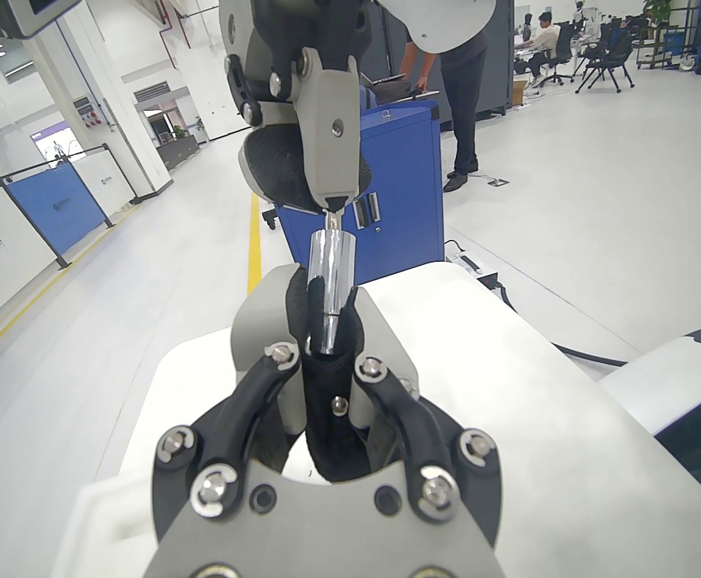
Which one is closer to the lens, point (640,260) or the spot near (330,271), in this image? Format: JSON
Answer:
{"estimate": "spot near (330,271)"}
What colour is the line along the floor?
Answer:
Yellow
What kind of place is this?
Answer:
A large indoor workshop or lab
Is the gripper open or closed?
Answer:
The gripper is closed around a shiny metal cylinder.
